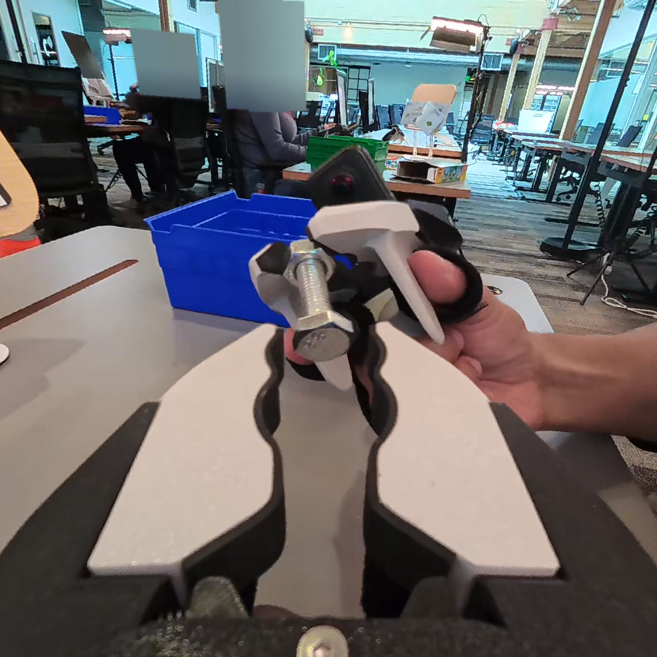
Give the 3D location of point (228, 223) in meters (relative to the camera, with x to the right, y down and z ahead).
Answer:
(-0.143, -0.147, 0.622)

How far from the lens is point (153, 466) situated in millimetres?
76

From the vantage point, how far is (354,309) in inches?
8.41

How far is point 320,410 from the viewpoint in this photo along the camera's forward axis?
349 mm

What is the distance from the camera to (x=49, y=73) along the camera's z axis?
2.325 metres

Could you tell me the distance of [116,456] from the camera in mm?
79

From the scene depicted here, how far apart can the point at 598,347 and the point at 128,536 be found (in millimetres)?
341

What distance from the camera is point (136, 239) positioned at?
2.449 feet

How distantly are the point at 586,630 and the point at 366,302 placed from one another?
0.202m

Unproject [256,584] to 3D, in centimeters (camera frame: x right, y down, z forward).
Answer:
(-3.7, 13.4, 21.2)

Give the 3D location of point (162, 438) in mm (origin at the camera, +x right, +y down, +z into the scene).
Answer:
(-33, 22, 83)

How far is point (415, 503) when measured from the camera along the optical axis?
69 millimetres

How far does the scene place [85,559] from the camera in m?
0.061

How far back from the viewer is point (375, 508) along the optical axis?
68 mm

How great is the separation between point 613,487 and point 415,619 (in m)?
0.316
